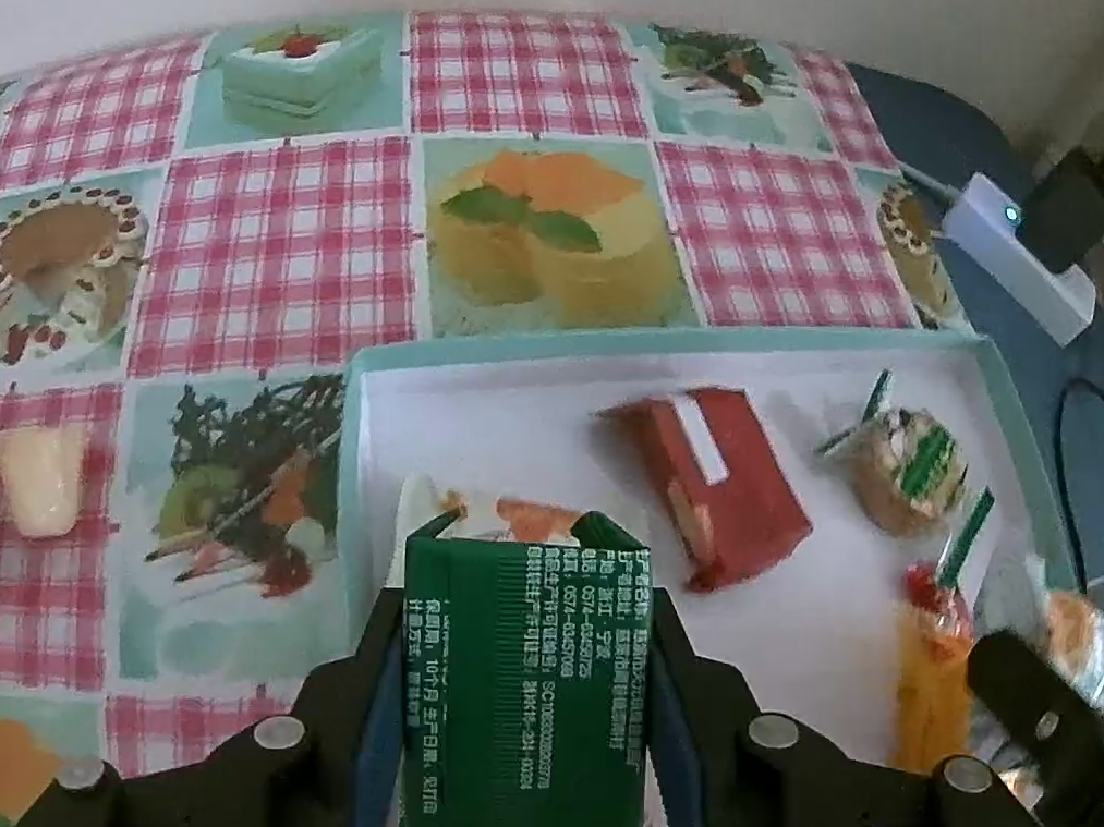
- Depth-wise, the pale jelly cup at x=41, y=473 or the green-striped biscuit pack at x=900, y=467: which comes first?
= pale jelly cup
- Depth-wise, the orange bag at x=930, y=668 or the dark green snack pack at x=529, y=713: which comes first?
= dark green snack pack
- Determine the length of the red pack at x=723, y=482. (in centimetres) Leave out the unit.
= 6.7
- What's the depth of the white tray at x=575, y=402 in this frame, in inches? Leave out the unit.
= 9.7
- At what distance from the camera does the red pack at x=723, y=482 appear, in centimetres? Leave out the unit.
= 21.4
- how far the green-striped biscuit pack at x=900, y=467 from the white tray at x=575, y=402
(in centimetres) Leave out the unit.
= 13.1
